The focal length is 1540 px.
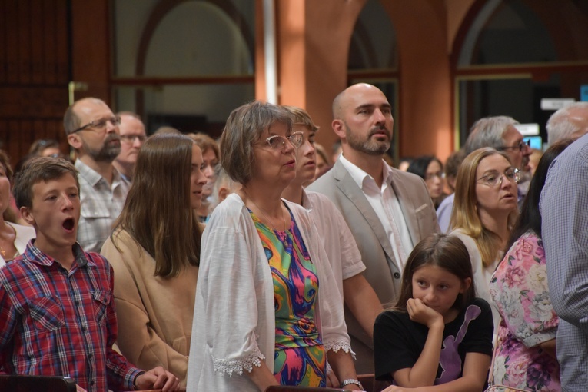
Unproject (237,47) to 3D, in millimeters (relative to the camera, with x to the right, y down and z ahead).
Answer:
(-770, -2041, 21168)

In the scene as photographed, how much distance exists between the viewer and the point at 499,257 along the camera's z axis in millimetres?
7170

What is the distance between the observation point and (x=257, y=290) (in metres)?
4.75

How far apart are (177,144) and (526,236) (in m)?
1.98

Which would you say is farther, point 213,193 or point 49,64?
point 49,64

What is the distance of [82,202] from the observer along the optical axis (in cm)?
906

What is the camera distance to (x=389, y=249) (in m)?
7.09

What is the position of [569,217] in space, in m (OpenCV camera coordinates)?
(0.74, 0.06, 4.16)

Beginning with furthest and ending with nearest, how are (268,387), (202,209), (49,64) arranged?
(49,64)
(202,209)
(268,387)

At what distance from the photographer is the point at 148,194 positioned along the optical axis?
6.19m

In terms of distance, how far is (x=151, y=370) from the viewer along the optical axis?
5.66 meters

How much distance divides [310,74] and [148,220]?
34.7ft

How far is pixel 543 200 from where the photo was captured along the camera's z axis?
4.46 metres

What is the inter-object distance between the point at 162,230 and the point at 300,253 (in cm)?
116

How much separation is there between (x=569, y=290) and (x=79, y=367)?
199cm

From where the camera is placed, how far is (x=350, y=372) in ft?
17.4

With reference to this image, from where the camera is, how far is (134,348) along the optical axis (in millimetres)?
5845

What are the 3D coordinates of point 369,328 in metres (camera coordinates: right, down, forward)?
(0.31, 0.55, 6.37)

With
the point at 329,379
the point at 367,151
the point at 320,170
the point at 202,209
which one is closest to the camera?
the point at 329,379

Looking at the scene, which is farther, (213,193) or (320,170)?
(320,170)

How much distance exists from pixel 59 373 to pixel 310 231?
39.0 inches

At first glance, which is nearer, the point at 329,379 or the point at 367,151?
the point at 329,379

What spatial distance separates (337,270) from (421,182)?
1695 millimetres
